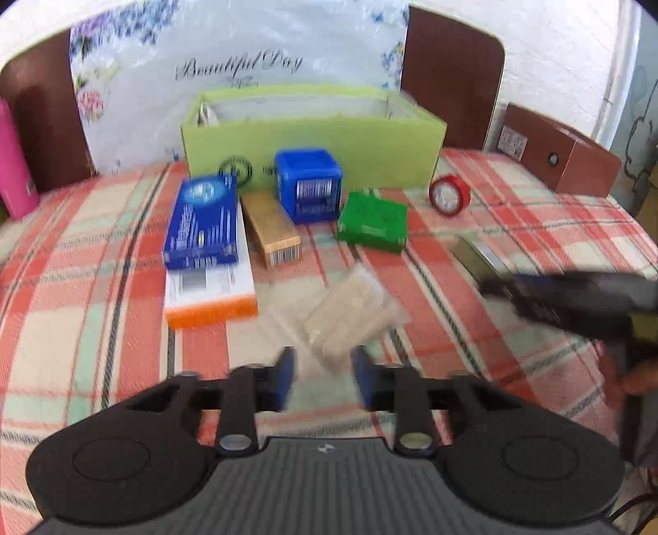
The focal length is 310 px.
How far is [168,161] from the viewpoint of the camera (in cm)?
38.3

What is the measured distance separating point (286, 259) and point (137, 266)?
0.447ft

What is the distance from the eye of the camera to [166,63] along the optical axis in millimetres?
289

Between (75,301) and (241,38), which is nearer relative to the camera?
(75,301)

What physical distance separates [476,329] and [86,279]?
0.343 metres

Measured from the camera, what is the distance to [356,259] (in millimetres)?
262

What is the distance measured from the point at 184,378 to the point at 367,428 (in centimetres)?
11.6

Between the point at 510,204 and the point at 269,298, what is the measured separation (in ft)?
1.166

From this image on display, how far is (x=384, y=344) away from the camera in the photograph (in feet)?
0.671

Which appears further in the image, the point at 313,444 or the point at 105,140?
the point at 105,140

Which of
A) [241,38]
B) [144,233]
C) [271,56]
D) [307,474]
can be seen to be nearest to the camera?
[307,474]

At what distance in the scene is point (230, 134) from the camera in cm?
25.4

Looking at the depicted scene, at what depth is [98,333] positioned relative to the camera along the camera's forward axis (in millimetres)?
187

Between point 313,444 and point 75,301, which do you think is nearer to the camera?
point 313,444

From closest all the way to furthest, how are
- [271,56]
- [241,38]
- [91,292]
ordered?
[91,292], [241,38], [271,56]

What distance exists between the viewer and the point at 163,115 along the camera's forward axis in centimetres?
34.2

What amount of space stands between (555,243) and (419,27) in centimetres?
37.3

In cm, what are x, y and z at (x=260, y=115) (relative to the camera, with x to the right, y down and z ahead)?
(-9.0, -22.9, 38.1)

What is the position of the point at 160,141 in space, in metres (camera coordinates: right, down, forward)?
(-0.241, -0.201, 0.369)

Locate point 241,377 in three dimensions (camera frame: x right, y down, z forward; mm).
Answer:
(-27, 32, 92)

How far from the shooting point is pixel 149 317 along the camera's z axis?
0.204 metres

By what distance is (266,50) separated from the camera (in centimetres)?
32.1
